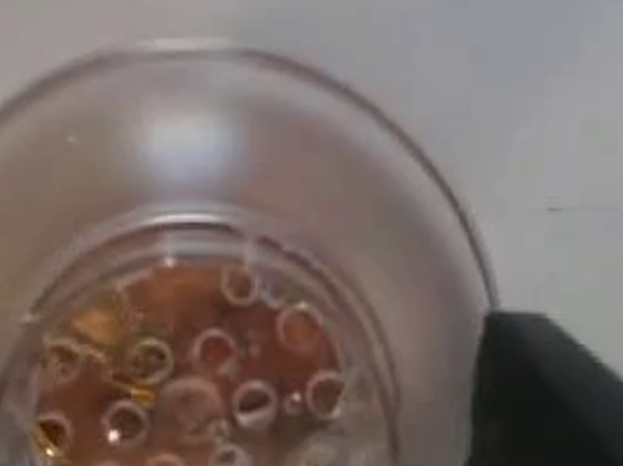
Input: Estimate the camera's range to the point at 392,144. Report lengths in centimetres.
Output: 33.4 centimetres.
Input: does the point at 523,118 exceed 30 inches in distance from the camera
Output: No.
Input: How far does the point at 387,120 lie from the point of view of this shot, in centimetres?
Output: 33.5 centimetres.
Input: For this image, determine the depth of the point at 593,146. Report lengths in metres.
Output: 0.342 metres.
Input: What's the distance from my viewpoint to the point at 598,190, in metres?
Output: 0.341 metres.
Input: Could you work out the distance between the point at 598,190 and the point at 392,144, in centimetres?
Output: 6.0 centimetres.
